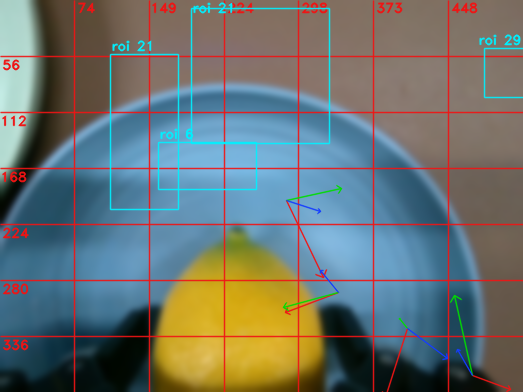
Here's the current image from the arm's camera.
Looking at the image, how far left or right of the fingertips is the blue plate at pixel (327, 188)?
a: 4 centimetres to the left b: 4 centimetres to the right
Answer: b: 4 centimetres to the right
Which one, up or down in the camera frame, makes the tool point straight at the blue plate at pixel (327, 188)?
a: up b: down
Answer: a: up
